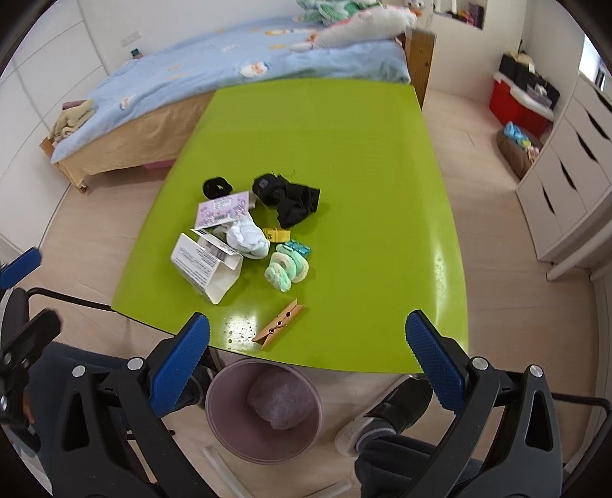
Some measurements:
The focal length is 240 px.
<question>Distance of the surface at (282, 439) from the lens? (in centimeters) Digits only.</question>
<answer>38.3</answer>
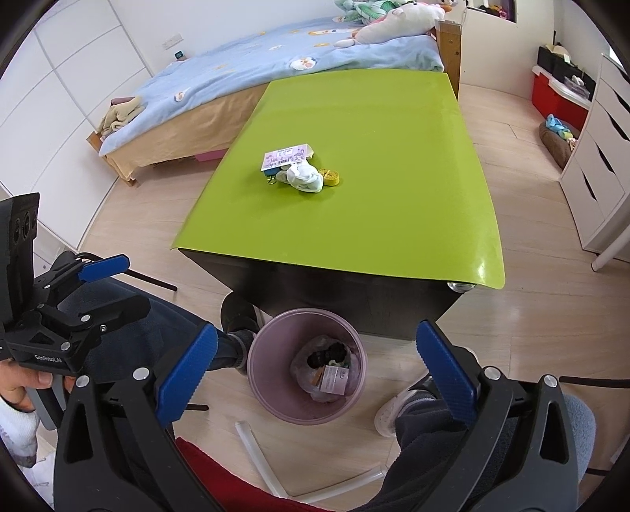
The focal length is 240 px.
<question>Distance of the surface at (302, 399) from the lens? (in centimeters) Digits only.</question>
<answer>47.0</answer>
